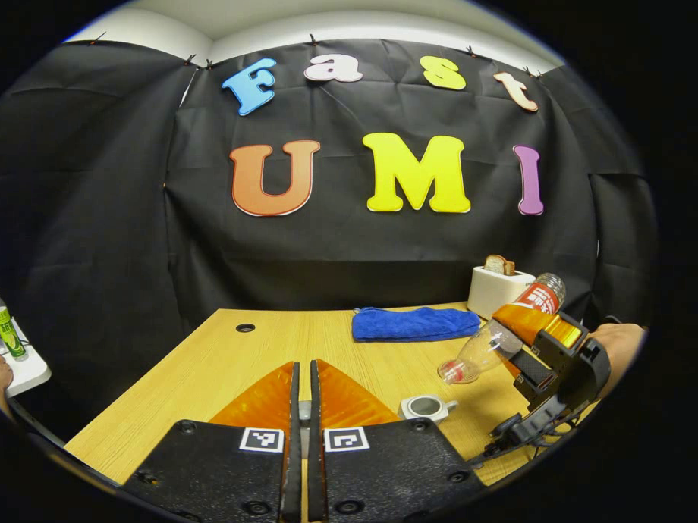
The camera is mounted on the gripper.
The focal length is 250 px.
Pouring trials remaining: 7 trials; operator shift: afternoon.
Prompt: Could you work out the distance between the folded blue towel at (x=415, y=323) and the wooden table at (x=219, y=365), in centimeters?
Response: 47.0 cm

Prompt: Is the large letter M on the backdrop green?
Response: No, the large letter M on the backdrop is yellow.

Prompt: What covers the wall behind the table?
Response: The wall behind the table is covered with black fabric.

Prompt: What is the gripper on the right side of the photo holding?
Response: The gripper on the right is holding a clear bottle with a red label.

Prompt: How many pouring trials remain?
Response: 7 trials

